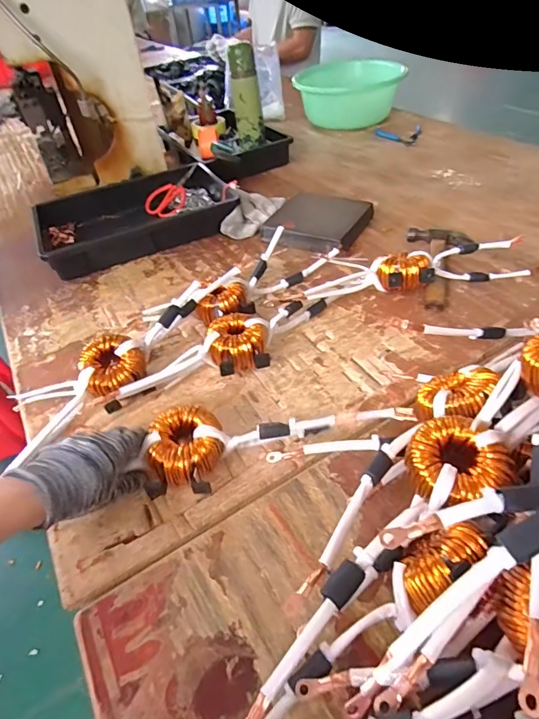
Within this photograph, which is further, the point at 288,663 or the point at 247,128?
the point at 247,128

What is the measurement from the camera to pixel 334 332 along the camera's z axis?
591mm

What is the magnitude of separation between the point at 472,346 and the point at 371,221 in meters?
0.364

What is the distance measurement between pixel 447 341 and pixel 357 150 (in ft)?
2.316

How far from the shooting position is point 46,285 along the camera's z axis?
73.2 cm

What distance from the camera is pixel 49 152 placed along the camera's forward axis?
2.962 ft

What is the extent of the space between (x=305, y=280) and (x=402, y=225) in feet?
0.865

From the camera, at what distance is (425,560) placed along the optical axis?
30.8 centimetres

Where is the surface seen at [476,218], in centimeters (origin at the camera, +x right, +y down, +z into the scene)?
(39.2, -26.8, 79.5)

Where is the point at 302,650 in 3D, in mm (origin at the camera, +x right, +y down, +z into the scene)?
(22, 192, 277)

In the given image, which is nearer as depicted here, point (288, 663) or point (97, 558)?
point (288, 663)

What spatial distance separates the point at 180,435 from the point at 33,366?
28.8cm

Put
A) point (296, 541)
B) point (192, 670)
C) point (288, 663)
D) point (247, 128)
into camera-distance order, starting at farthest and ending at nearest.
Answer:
point (247, 128) → point (296, 541) → point (192, 670) → point (288, 663)

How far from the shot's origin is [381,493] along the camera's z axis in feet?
1.374

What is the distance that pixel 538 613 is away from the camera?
0.733ft

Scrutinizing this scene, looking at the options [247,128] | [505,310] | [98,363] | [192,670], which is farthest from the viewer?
[247,128]

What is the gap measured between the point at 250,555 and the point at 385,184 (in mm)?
810

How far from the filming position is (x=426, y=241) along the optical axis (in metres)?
0.719

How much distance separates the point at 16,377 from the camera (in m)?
0.589

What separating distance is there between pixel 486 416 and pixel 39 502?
1.261 ft

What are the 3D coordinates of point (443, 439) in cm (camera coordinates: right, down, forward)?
(15.0, 6.9, 36.1)

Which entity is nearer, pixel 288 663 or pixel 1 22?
pixel 288 663

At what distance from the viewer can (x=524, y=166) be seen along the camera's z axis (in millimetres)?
917
